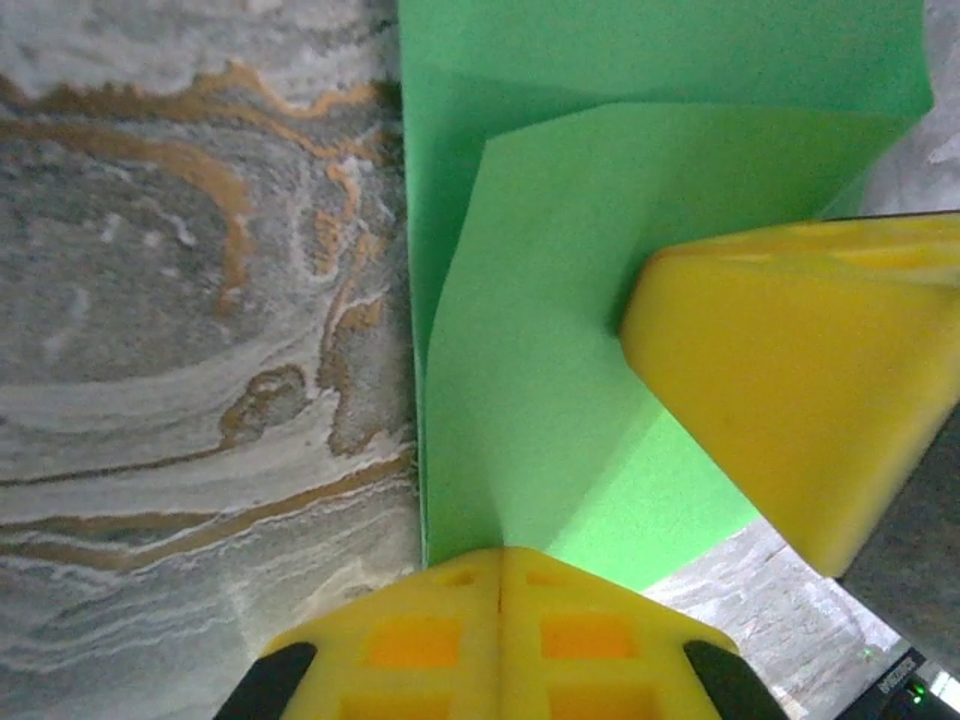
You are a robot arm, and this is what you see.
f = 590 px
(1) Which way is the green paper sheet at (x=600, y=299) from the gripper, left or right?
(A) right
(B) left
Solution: (A)
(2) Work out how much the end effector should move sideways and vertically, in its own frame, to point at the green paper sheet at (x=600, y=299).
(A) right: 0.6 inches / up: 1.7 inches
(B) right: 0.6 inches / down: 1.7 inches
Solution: (A)
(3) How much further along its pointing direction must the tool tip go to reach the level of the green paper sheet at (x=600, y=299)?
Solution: 0.3 inches
